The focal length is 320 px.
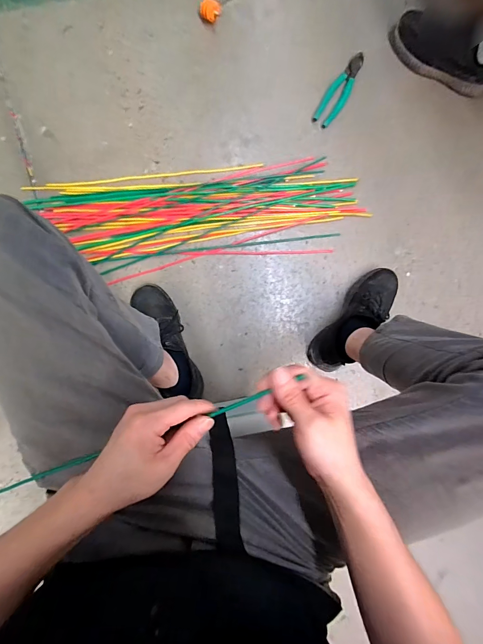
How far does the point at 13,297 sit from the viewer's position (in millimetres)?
333

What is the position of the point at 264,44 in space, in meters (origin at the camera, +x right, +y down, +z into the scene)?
(0.053, -0.639, 0.749)

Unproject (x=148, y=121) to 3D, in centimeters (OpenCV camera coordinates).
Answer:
(-21.2, -45.8, 74.2)

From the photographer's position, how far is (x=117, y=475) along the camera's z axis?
284mm

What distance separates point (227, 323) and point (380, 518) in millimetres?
529

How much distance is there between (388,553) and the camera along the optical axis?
29.6 cm

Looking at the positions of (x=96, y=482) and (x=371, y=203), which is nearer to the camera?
(x=96, y=482)

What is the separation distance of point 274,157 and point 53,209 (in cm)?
52.2

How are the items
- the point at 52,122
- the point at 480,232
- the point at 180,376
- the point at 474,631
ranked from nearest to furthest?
the point at 180,376
the point at 52,122
the point at 480,232
the point at 474,631

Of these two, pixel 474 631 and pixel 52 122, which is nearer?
pixel 52 122

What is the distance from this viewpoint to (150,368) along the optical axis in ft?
1.84

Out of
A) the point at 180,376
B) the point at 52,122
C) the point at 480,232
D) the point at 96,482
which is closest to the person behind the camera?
the point at 96,482

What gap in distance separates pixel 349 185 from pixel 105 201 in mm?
580

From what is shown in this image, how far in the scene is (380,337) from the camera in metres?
0.57

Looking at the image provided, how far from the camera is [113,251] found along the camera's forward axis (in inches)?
29.20

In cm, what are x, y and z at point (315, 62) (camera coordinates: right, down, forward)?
(17.7, -61.9, 77.5)

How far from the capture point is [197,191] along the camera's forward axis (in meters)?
0.76

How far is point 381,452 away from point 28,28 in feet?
3.59

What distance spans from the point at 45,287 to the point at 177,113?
0.60 m

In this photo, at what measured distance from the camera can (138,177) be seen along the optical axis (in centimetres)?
76.5

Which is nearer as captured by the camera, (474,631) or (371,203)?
(371,203)

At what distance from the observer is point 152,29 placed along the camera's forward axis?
75.6cm

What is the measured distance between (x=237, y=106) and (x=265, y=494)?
2.622 feet
